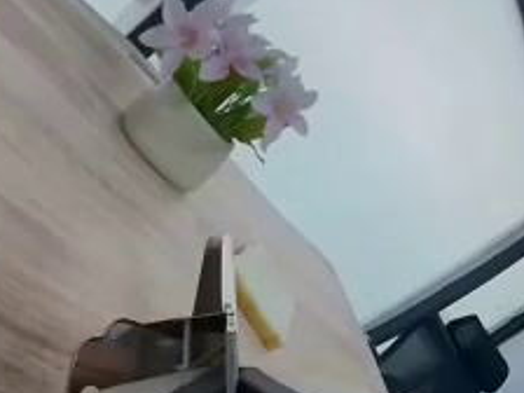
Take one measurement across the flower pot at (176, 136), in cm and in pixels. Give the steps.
Physical size ≈ 11.4 cm
Opposite edges: (138, 99), (210, 176)
Size in the image = √((210 − 138)² + (176 − 99)²) = 105 px
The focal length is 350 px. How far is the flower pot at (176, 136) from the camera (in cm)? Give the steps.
Depth = focal length × physical size / size in the image = 350 × 11.4 / 105 = 38.0 cm
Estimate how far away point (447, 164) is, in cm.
120.7
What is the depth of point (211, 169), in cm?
39.7
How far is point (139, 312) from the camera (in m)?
0.227
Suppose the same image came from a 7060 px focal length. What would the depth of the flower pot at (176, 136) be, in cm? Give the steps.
Depth = focal length × physical size / size in the image = 7060 × 11.4 / 105 = 766.5 cm
